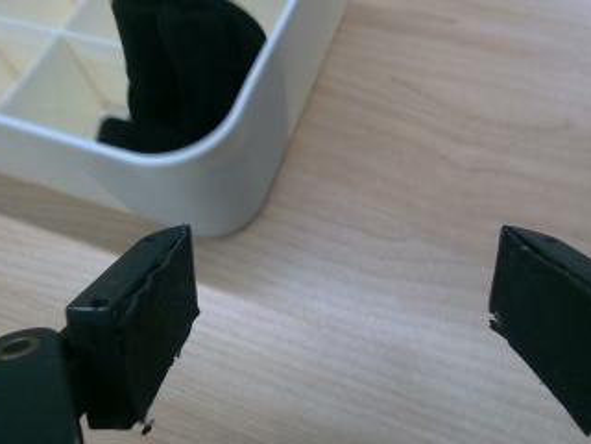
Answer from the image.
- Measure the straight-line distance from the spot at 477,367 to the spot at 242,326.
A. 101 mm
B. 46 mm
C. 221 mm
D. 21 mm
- A
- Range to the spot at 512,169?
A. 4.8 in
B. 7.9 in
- B
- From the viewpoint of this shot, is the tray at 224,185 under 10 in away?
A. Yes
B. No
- A
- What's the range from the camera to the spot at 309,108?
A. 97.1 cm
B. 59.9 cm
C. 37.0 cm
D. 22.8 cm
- D
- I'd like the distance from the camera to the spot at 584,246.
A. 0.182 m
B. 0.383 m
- A
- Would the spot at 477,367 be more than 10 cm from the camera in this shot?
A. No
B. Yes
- B
